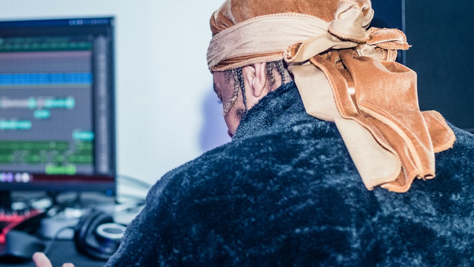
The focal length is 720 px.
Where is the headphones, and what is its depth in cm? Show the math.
Pixel: (98, 235)
Opposite edges: (74, 235), (122, 235)
Size in the image = 122 - 74 = 48 px
Real size: about 11.8 cm
Depth = focal length * real size / size in the image = 720 * 11.8 / 48 = 177.0 cm
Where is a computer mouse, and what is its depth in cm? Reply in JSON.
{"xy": [19, 247], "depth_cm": 172.2}
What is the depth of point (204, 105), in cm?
223.8
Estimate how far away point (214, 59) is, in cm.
155.4
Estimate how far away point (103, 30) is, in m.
2.02
